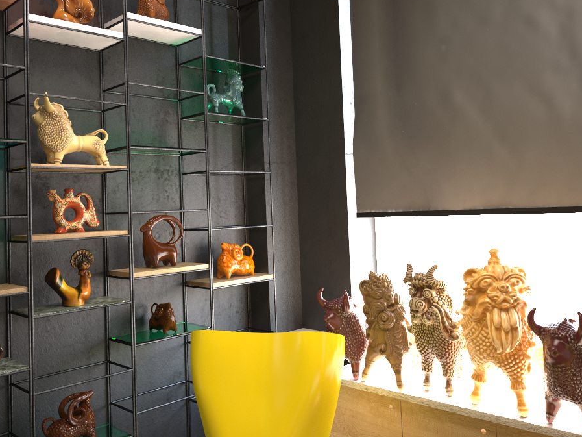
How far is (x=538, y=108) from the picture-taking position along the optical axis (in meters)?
2.75

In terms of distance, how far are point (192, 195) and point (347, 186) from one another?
0.97 m

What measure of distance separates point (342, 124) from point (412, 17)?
78cm

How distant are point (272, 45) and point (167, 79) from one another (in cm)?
79

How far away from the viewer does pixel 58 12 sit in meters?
2.79

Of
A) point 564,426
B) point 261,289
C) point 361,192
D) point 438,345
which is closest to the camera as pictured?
point 564,426

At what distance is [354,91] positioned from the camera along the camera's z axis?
11.7 ft

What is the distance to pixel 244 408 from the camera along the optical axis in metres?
2.31

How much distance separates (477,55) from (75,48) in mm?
2130

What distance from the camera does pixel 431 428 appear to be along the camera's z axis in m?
2.57

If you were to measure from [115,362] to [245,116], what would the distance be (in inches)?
62.3

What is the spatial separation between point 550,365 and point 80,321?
224cm

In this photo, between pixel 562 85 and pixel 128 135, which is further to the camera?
pixel 128 135

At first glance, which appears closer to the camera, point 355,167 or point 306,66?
point 355,167

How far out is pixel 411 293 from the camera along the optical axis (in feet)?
8.39

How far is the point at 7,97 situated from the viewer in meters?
2.77

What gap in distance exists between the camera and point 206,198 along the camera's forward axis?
11.9ft

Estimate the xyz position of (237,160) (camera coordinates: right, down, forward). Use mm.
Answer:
(-354, -389, 3802)

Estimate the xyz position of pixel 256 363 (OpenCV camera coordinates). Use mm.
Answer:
(-138, 583, 2361)

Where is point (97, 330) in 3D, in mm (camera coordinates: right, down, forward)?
(-1029, 592, 3107)

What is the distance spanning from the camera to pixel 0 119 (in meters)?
2.76

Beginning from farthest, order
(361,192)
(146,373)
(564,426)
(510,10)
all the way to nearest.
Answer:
(361,192), (146,373), (510,10), (564,426)

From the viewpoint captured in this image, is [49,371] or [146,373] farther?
[146,373]
